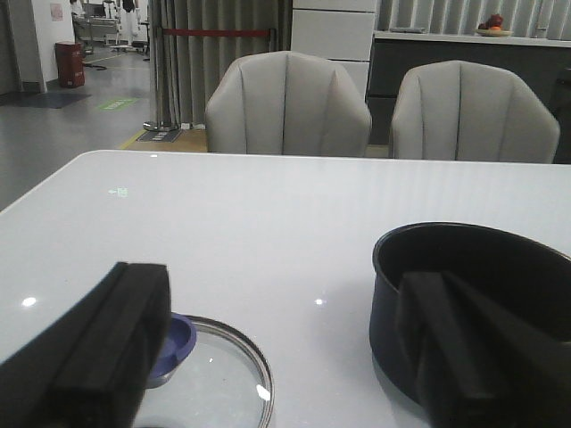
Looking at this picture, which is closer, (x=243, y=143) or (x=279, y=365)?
(x=279, y=365)

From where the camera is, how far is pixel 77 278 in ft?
1.49

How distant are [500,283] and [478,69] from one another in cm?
103.9

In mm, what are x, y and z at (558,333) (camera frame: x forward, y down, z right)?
(356, 112, 219)

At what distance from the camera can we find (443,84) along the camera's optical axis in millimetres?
1262

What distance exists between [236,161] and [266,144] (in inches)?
17.94

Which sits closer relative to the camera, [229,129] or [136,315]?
[136,315]

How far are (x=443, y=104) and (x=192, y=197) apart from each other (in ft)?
2.91

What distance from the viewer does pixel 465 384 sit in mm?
75

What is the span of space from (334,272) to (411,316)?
39.3 cm

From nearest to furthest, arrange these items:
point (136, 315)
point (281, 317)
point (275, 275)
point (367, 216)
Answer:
point (136, 315) → point (281, 317) → point (275, 275) → point (367, 216)

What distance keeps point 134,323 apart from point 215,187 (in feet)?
2.06

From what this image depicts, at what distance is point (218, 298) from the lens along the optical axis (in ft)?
1.43

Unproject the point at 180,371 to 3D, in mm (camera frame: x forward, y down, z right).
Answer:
(345, 139, -83)

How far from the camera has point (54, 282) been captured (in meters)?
0.45

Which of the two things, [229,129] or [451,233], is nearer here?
[451,233]

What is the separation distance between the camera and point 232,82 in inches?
47.38

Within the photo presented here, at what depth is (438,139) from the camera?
1274mm

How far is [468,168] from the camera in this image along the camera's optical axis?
2.844ft

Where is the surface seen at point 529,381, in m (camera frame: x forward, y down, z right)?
(0.070, 0.030, 0.039)

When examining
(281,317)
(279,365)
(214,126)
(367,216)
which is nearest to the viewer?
(279,365)

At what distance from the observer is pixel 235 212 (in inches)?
24.47

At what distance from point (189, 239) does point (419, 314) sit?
47.5 cm
